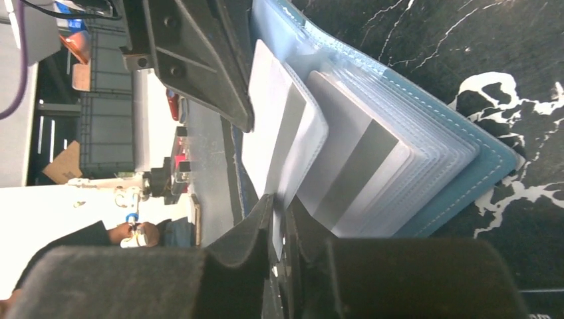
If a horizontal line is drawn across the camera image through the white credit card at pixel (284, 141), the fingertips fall below it.
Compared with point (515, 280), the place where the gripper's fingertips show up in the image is higher.
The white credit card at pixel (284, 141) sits 4 cm from the gripper's fingertips.
